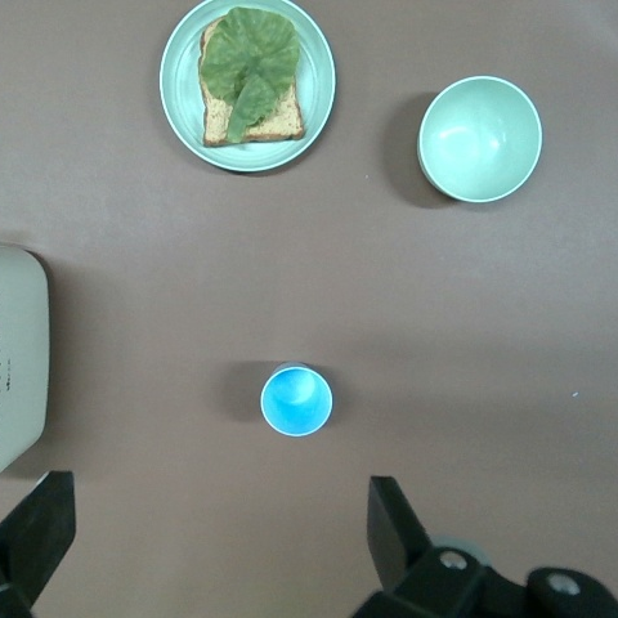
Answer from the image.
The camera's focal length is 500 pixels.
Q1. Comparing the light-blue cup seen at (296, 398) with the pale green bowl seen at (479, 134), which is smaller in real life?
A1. light-blue cup

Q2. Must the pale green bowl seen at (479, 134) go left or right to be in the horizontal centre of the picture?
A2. left

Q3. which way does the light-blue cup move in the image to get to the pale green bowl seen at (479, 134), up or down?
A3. up

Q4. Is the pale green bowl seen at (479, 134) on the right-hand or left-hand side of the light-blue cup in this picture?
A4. right

